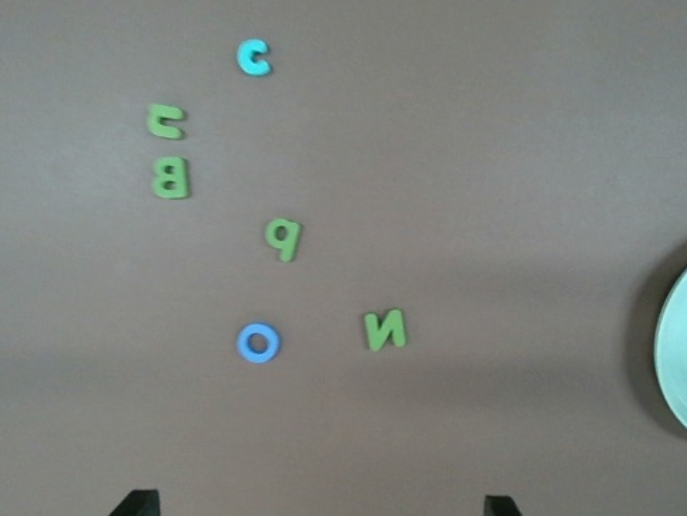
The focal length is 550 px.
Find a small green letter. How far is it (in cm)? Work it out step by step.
Position in the image: (391, 328)
Edges: (367, 332), (403, 327)
Apparent size = sqrt((403 - 367)^2 + (332 - 327)^2) = 36 px
Physical size ≈ 3.1 cm
Distance = focal length * physical size / apparent size = 550 * 3.1 / 36 = 47.4 cm
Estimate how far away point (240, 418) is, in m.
0.470
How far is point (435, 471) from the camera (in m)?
0.488
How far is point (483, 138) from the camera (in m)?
0.438
